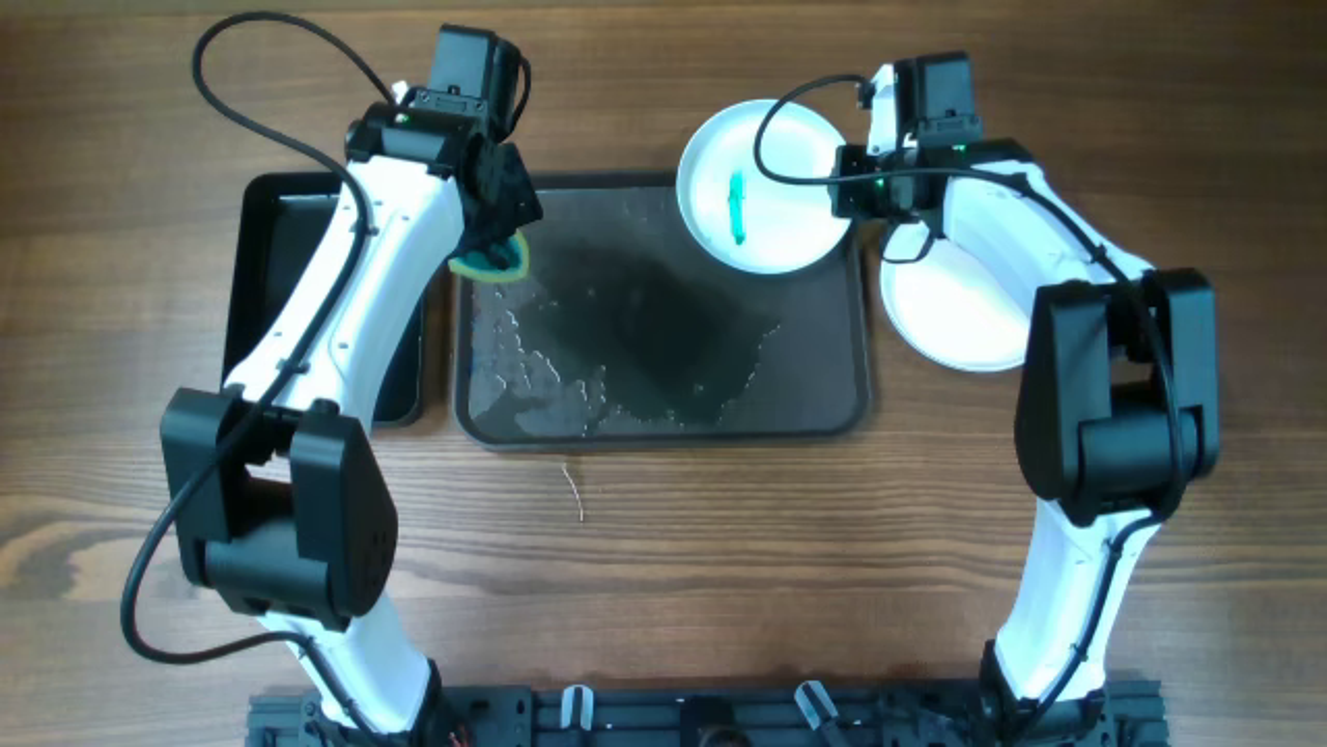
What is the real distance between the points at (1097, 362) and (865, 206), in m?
0.389
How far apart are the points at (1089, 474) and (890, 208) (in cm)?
37.9
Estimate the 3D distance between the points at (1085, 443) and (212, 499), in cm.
45.6
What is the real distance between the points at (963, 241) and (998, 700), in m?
0.339
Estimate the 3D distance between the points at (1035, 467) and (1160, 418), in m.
0.072
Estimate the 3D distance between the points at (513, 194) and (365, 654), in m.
0.369
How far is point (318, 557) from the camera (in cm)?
46.5
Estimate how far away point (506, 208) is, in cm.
75.9
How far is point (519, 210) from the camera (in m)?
0.760
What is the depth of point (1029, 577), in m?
0.641
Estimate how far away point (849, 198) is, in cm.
86.6
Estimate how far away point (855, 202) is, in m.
0.868
